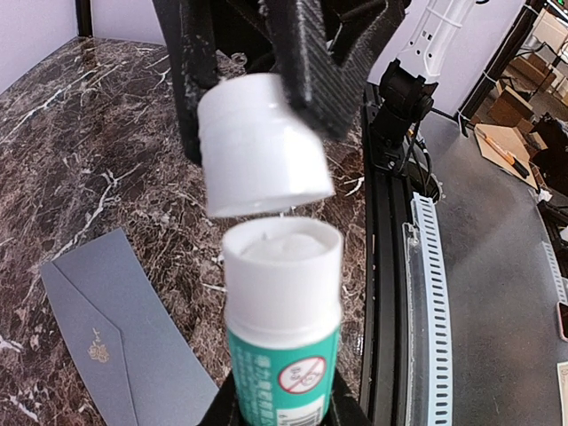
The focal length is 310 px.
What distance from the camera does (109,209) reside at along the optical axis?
324 mm

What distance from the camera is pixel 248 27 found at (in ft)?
0.306

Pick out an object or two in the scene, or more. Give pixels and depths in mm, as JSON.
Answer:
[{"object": "white-and-green plastic glue stick", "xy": [282, 311], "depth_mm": 46}]

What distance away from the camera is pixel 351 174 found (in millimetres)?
447

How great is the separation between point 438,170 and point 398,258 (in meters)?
0.243

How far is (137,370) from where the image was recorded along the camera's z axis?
0.232 m

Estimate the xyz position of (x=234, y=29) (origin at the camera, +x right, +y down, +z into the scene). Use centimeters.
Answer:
(-1.5, -6.5, 9.4)

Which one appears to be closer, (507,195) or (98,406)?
(98,406)

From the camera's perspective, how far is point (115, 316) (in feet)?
0.839

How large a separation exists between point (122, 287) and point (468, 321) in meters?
0.423

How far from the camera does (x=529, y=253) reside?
1.473 ft

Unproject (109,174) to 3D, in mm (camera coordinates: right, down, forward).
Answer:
(-216, -52, 352)

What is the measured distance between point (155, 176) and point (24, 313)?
232 millimetres

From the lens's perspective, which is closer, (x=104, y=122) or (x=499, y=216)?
(x=104, y=122)

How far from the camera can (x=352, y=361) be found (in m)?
0.285

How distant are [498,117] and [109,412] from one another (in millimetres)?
3801

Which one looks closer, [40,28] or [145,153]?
[145,153]

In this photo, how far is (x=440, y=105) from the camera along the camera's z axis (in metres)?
0.658
